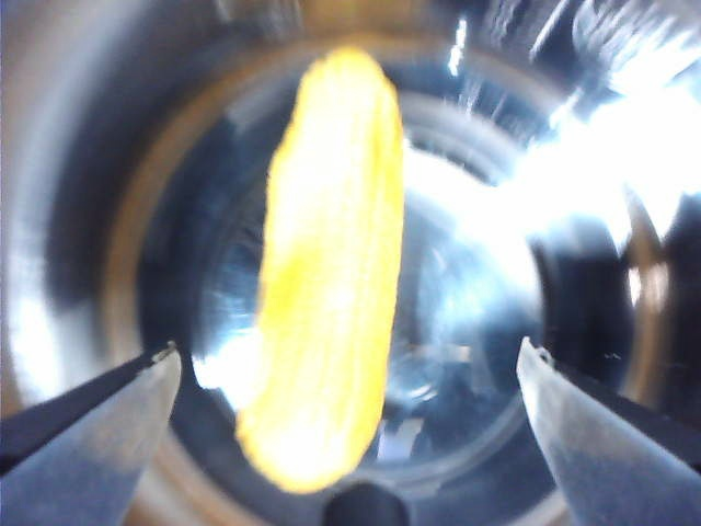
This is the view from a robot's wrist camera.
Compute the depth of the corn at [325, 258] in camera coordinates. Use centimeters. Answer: approximately 16.3 centimeters
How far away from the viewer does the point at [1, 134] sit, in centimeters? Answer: approximately 12.9 centimeters
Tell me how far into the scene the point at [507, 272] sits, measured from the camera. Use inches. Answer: approximately 8.9 inches
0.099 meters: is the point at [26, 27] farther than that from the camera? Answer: yes
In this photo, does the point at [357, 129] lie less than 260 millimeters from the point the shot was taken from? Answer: yes
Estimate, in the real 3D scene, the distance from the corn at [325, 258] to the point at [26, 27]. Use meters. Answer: approximately 0.102 meters
